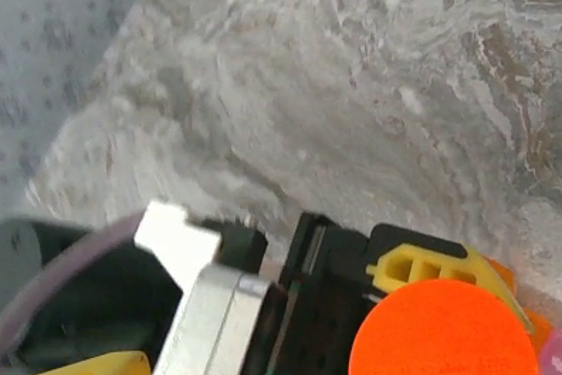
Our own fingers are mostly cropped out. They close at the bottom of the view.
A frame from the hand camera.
the round cap distance from lens:
5.6 inches.
the round cap lateral offset from jaws:
Right: 0.9 inches.
